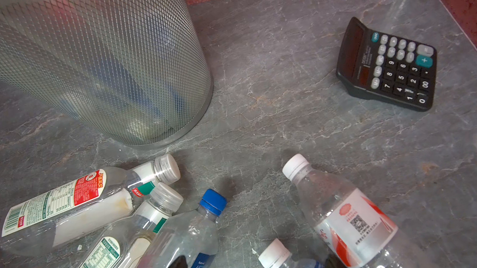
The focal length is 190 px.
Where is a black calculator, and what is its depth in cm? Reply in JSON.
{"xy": [385, 66], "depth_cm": 28.5}
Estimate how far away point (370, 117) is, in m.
0.285
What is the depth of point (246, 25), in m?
0.398
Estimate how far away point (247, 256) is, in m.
0.240
